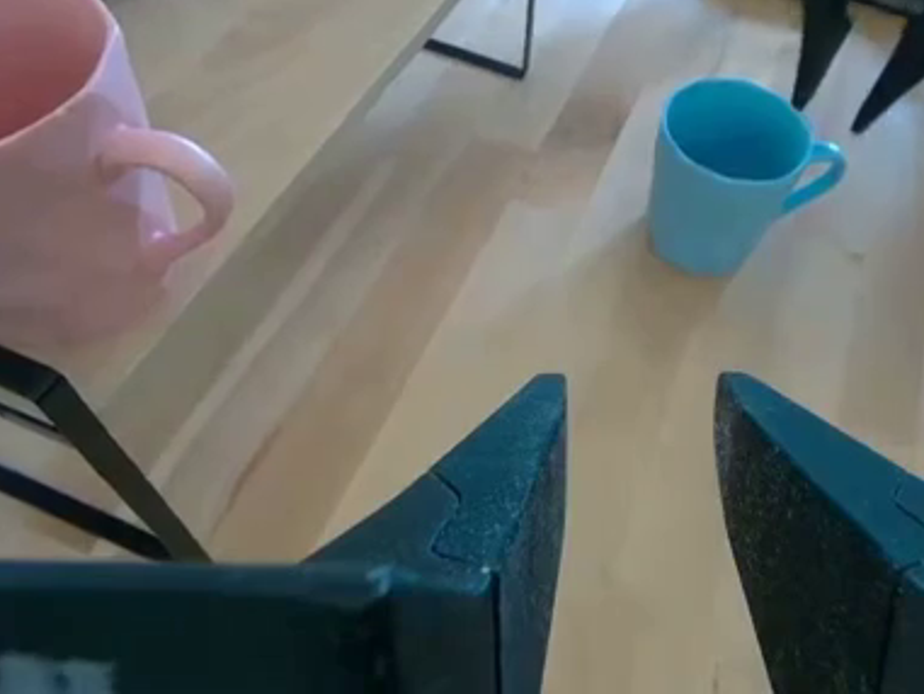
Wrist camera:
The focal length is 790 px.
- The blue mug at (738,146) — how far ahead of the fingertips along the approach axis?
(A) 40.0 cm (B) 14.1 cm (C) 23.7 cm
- A
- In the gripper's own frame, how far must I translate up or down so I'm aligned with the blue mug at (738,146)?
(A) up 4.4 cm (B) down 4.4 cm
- B
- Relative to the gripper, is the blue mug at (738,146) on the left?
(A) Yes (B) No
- B
